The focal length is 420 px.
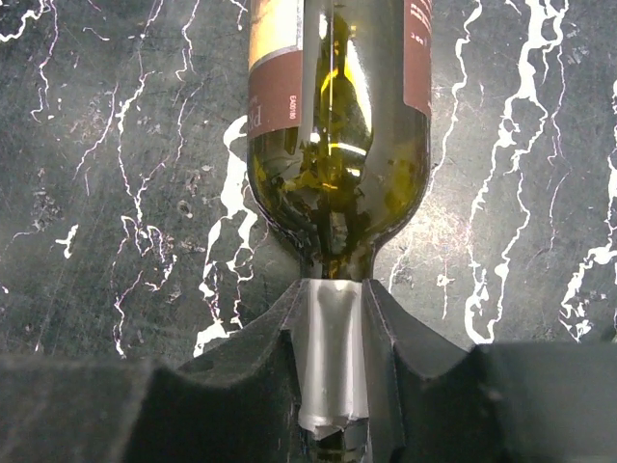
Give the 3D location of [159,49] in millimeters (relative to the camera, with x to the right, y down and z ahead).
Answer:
(-74, -90, 214)

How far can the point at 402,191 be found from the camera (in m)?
0.140

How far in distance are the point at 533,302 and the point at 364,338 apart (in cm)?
12.1

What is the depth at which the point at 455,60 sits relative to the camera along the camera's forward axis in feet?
0.703

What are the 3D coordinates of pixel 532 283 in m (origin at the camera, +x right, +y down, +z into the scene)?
(0.116, 0.027, 0.208)

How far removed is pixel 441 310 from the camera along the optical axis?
0.678 ft

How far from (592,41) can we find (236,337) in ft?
0.803

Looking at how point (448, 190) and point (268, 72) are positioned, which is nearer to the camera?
point (268, 72)

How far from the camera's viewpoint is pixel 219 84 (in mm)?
213

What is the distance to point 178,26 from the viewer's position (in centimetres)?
21.4

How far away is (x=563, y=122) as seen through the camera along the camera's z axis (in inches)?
8.37

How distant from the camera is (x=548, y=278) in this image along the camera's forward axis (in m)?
0.208

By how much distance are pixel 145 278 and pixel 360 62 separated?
14.2 centimetres

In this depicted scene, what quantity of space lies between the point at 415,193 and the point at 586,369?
0.383 ft

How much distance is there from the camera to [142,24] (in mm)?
214

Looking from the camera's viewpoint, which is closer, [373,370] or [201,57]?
[373,370]

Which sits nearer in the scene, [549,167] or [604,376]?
[604,376]
